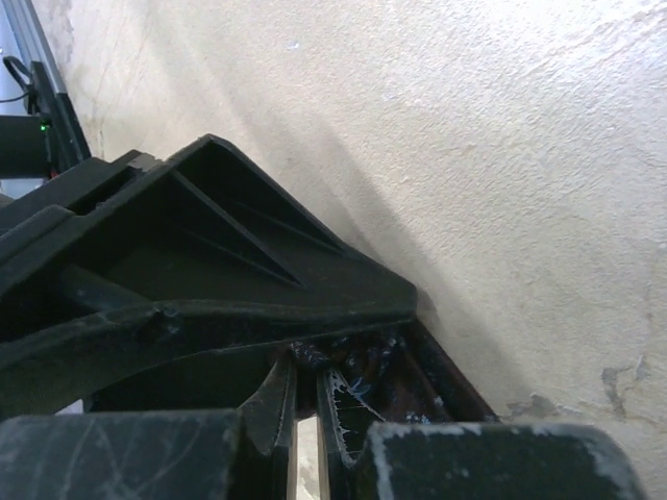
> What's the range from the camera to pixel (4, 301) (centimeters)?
Its depth is about 7.3 centimeters.
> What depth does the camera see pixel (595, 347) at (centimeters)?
Somewhere near 11.2 centimeters.
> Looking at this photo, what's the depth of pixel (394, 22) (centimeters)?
14.1 centimeters.
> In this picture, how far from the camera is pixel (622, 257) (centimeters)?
10.5 centimeters or so.
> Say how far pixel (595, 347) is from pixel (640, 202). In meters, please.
About 0.036 meters.
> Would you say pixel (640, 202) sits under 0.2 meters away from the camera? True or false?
True.
